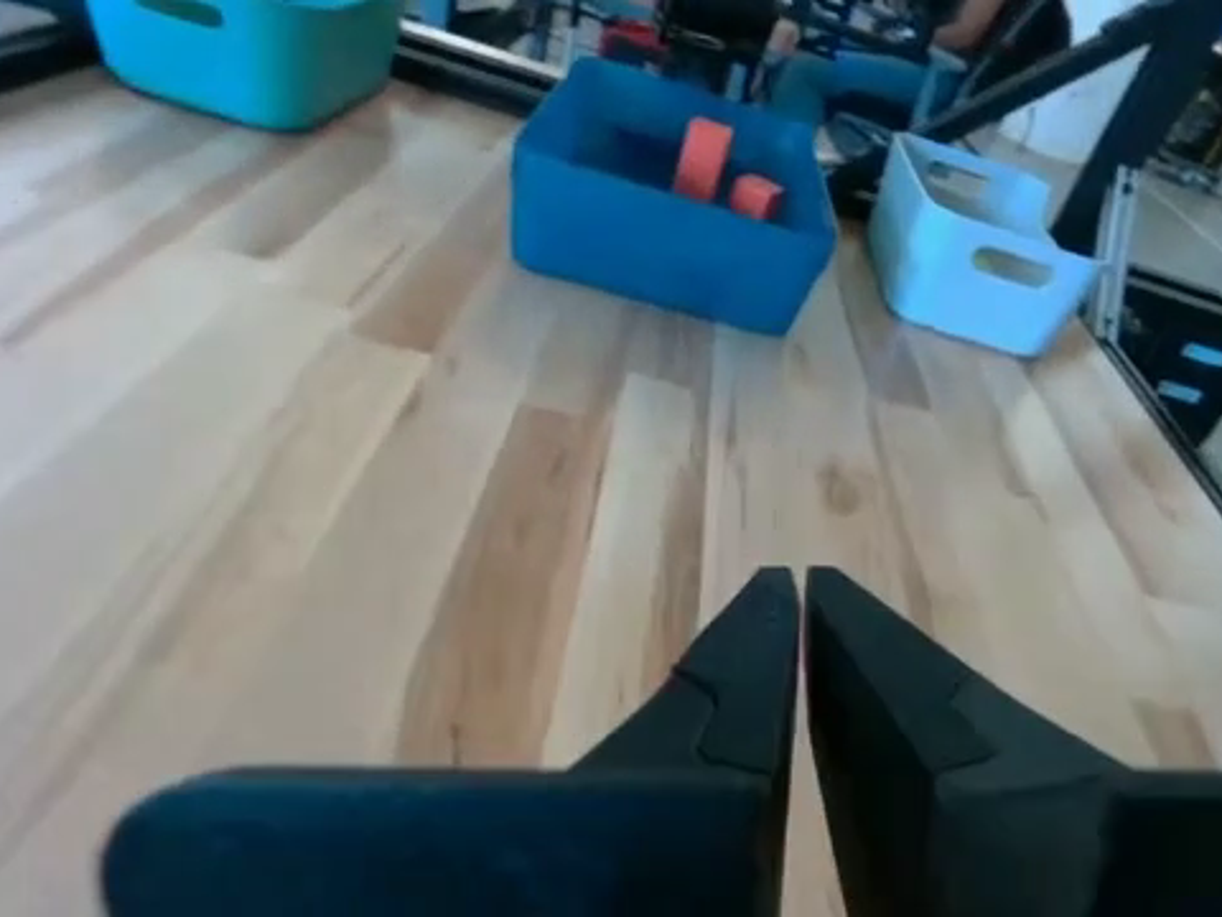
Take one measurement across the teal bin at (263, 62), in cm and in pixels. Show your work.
Physical span ~ 17.6 cm
Edges: (108, 64), (390, 64)
Span in the image = 390 - 108 = 282 px
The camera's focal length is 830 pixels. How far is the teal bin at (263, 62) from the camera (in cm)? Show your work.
Distance = focal length * physical span / span in the image = 830 * 17.6 / 282 = 51.8 cm
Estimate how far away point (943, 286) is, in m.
0.55
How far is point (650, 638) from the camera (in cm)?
28.5
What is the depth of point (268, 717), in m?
0.22
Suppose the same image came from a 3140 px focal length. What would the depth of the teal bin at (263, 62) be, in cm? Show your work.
Distance = focal length * physical span / span in the image = 3140 * 17.6 / 282 = 196.0 cm
